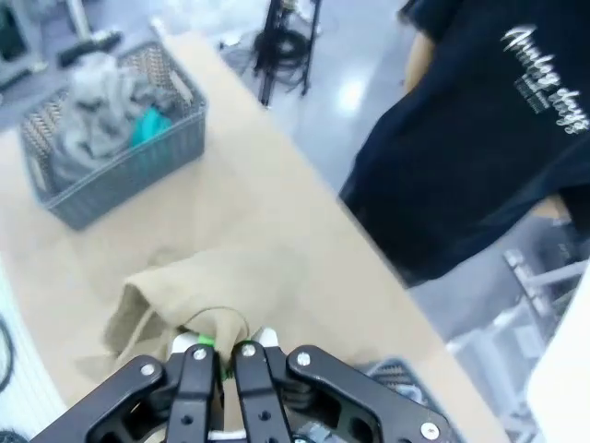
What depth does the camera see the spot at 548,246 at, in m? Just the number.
1.408
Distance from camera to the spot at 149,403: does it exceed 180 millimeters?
No
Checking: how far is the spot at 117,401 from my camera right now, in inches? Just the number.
2.9
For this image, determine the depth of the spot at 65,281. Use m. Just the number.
0.444
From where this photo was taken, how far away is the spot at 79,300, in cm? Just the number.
43.7
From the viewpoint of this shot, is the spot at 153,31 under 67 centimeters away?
No
